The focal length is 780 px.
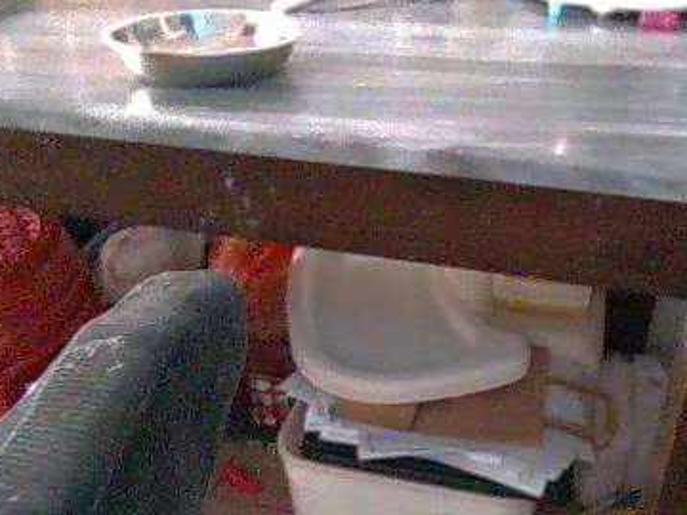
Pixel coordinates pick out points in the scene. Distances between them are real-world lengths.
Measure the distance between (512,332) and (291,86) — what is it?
1.855 feet

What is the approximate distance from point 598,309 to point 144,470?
1.046 metres

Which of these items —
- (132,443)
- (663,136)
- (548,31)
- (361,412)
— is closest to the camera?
(132,443)

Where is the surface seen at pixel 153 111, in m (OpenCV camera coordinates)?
(-0.119, -0.092, 0.509)

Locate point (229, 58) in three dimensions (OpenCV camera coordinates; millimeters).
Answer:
(-74, -132, 527)

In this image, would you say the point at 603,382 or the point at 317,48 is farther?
the point at 603,382

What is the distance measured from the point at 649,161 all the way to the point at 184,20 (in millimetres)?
373

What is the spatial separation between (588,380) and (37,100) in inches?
28.02

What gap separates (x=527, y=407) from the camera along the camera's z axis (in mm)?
910

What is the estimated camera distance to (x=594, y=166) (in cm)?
42.6

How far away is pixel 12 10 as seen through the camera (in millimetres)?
789

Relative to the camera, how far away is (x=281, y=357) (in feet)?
3.817

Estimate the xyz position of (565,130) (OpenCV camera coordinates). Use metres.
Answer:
(0.137, -0.078, 0.469)

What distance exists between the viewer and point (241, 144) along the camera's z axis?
0.486m

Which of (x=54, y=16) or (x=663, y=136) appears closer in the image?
(x=663, y=136)

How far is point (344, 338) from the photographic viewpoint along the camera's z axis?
3.298 ft

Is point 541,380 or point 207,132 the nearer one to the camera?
point 207,132

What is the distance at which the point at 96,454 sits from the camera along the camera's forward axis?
0.213 feet

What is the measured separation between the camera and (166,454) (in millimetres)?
75

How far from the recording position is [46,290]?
2.911 ft

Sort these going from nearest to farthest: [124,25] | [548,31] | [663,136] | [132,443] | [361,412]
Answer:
[132,443] → [663,136] → [124,25] → [548,31] → [361,412]

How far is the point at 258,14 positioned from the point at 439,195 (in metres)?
0.238
